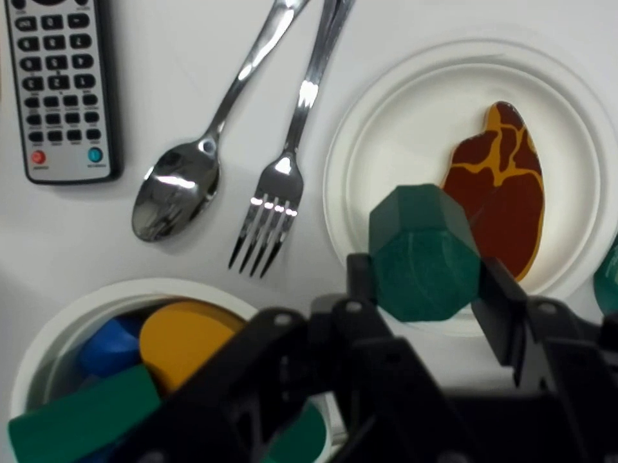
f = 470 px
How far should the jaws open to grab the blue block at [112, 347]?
About 2.8 centimeters across.

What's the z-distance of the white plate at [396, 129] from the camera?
Close to 24.8 centimeters.

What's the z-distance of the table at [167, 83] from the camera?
Its depth is about 25.7 centimeters.

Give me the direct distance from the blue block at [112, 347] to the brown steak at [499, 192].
The distance is about 20.8 centimeters.

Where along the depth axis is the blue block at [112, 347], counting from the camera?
Depth: 23.2 centimeters.

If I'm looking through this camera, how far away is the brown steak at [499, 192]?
That's 23.9 centimeters.

